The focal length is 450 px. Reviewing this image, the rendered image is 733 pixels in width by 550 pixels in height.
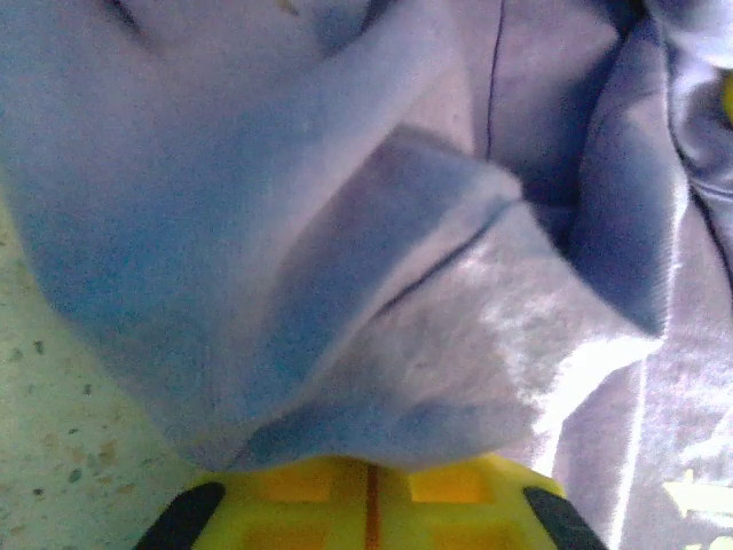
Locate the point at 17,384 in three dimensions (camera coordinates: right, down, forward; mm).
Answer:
(-57, 18, 72)

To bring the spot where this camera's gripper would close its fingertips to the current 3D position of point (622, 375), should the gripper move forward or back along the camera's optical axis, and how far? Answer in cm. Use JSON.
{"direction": "forward", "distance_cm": 4.0}

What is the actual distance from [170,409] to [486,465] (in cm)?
5.2

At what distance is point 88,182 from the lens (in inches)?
3.00

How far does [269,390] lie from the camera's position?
70mm

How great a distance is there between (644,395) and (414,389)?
10.7 centimetres

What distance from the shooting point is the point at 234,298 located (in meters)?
0.072

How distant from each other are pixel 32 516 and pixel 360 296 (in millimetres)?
64

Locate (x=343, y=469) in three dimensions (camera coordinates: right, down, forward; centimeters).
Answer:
(-0.4, 3.0, 6.9)

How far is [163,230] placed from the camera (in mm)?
75

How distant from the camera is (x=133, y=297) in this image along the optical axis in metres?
0.070

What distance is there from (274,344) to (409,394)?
0.023 metres

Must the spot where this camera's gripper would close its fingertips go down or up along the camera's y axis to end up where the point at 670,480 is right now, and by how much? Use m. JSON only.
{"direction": "down", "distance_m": 0.035}

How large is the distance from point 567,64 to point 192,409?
12.4cm

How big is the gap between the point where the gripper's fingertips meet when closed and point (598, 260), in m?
0.070

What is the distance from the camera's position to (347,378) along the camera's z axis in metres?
0.072

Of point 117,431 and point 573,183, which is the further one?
point 573,183

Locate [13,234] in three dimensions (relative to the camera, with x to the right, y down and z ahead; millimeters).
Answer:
(-59, -7, 73)

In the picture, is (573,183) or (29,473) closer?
(29,473)

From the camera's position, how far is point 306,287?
0.076 meters

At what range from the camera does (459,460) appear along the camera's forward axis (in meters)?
0.071

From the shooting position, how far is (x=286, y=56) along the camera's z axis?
9.2cm

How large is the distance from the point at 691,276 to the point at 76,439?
171 millimetres

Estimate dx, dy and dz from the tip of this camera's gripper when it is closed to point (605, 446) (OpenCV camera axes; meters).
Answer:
(0.068, 0.016, 0.035)
